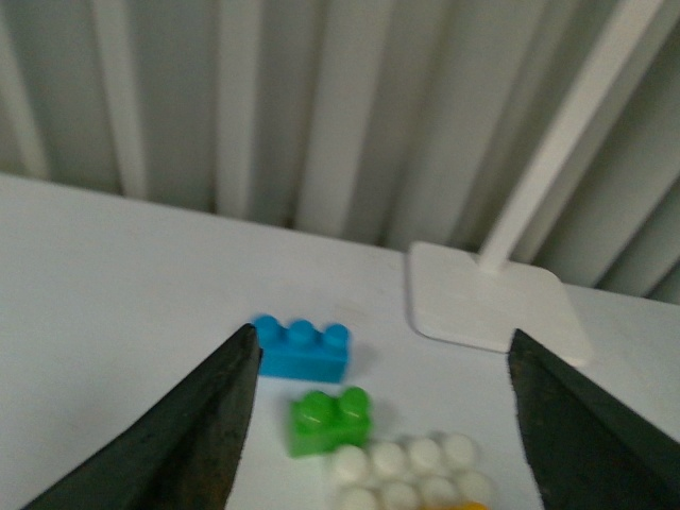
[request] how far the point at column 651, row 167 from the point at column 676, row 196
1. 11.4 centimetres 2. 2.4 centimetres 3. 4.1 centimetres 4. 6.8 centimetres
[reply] 4. 6.8 centimetres
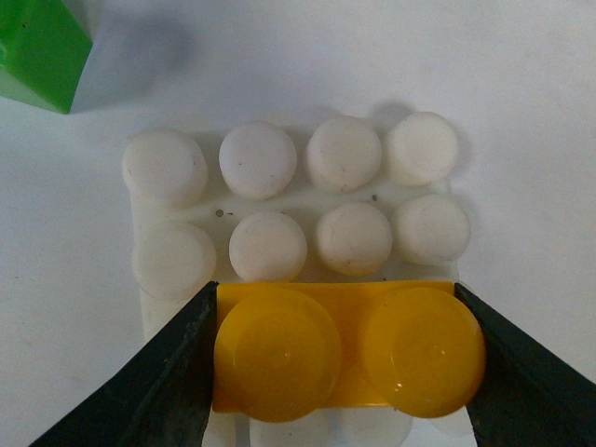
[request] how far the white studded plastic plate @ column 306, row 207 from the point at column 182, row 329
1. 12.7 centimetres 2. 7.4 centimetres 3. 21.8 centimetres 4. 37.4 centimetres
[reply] 2. 7.4 centimetres
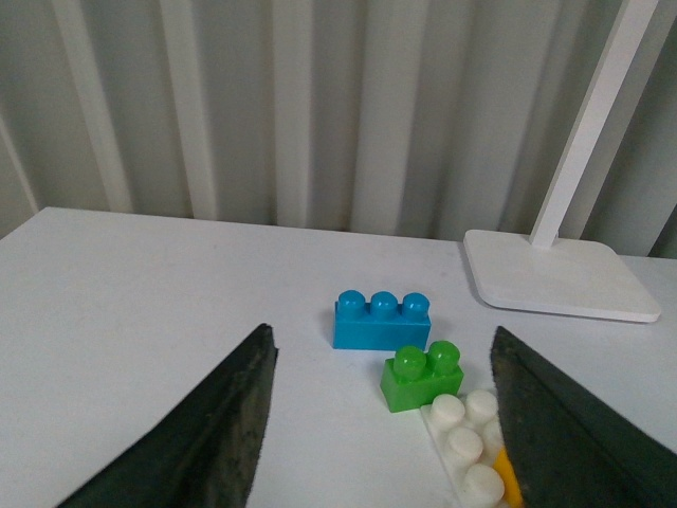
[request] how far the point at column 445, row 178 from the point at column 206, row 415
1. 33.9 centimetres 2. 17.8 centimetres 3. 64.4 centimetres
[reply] 3. 64.4 centimetres
